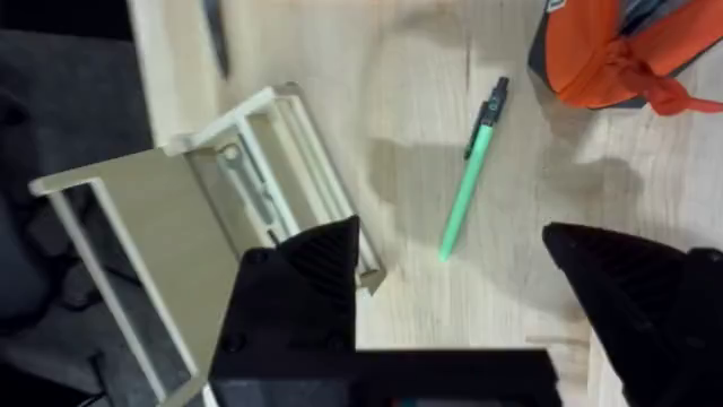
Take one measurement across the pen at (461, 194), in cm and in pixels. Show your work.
Actual size ≈ 14.6 cm
Edge pixels: (439, 258), (502, 77)
Size in the image = √((502 − 439)² + (258 − 77)²) = 192 px
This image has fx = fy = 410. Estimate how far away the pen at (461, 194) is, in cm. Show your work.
Distance from the camera = focal length × actual size ÷ size in the image = 410 × 14.6 ÷ 192 = 31.2 cm
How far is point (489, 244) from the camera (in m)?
0.325
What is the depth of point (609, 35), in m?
0.194
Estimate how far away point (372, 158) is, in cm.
34.4
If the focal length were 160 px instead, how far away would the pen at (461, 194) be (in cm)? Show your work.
Distance from the camera = focal length × actual size ÷ size in the image = 160 × 14.6 ÷ 192 = 12.2 cm
